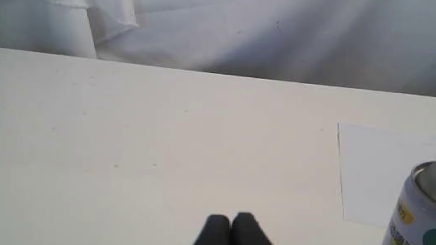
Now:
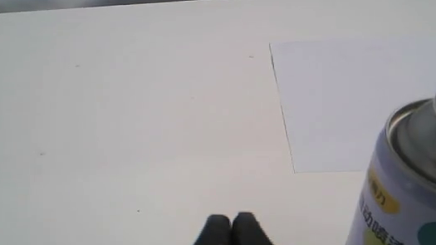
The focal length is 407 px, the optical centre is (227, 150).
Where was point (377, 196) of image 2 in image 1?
[400, 213]
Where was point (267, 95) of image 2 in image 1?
[330, 160]
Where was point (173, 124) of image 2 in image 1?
[252, 165]
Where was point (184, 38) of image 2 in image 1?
[270, 106]
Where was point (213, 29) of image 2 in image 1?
[293, 104]
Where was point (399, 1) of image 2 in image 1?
out of view
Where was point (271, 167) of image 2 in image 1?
[324, 211]
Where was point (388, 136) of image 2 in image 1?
[413, 177]
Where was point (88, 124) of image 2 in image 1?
[189, 152]
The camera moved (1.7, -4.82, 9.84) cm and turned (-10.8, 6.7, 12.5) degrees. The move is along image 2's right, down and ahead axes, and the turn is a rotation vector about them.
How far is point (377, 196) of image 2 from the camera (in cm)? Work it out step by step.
Same point in image 1: (400, 213)
Lens distortion: small
Without the rotation = (400, 213) rotated by (10.8, -6.7, -12.5) degrees = (347, 103)
Shift in y = 103 − 196 = -93 px
Pixels from centre = 103 − 150 = -47 px
Depth = (focal length × move down − pixels from centre × move ahead) / shift = (407 × (-4.82) − (-47) × 9.84) / (-93) = (-1961.74 − (-462.48)) / (-93) = -1499.26 / (-93) = 16.1 cm
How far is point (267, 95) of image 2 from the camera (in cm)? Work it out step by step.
Same point in image 1: (330, 160)
Lens distortion: small
Without the rotation = (330, 160) rotated by (10.8, -6.7, -12.5) degrees = (274, 66)
Shift in y = 66 − 95 = -29 px
Pixels from centre = 66 − 150 = -84 px
Depth = (focal length × move down − pixels from centre × move ahead) / shift = (407 × (-4.82) − (-84) × 9.84) / (-29) = (-1961.74 − (-826.56)) / (-29) = -1135.18 / (-29) = 39.1 cm
